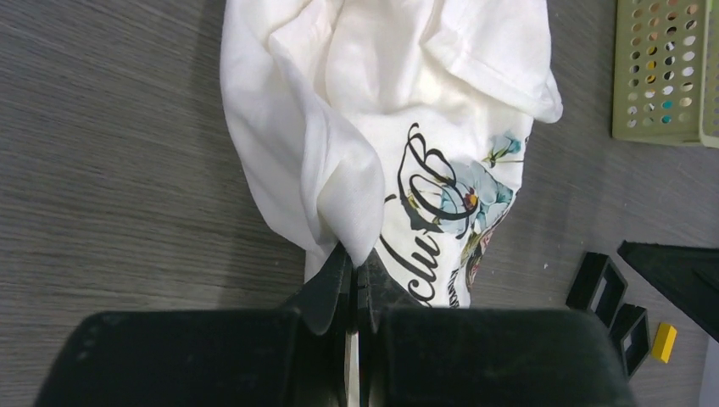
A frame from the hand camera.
[request] Depth reading at the spot at pixel (175, 257) in centimeters?
[reply] About 20.3 centimeters.
[request] From this vantage point, how far off is the spot at pixel (103, 47) in centimeters?
[reply] About 18.1 centimeters.
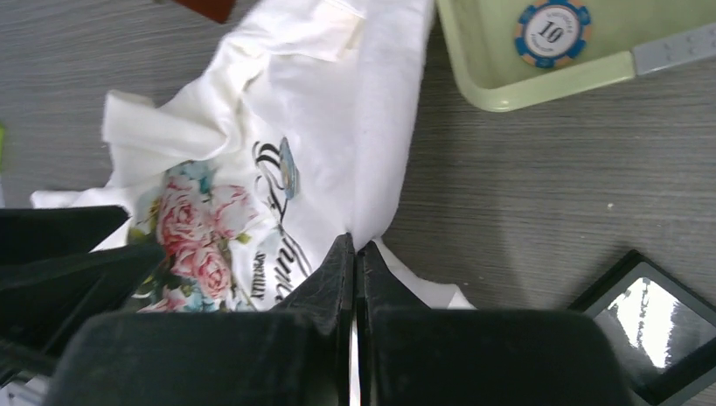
[request] Depth reading at the spot at pixel (459, 95) in centimeters?
[reply] About 24.8 centimeters.
[request] From this vantage point, how far off is the spot at pixel (388, 236) in centimeters?
[reply] About 28.7 centimeters.
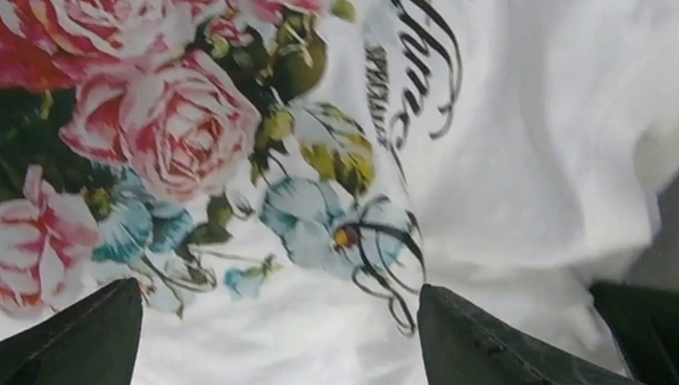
[request] Depth reading at the spot at pixel (281, 244) in centimeters?
[reply] About 25.5 centimeters.
[request] From this vantage point, how far off is the spot at pixel (393, 68) in centimeters?
[reply] About 25.5 centimeters.
